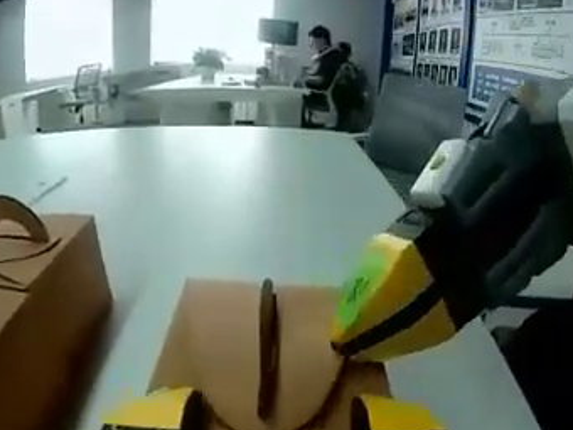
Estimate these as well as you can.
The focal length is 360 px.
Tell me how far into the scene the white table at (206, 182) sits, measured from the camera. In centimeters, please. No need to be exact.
about 54 centimeters

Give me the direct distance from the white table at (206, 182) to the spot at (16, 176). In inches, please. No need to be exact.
about 17 inches

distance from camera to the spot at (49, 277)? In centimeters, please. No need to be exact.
about 18 centimeters

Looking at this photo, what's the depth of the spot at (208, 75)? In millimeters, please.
about 3113 millimeters

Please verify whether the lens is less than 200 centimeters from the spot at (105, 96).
no

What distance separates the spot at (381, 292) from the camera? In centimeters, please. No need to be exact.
about 13 centimeters

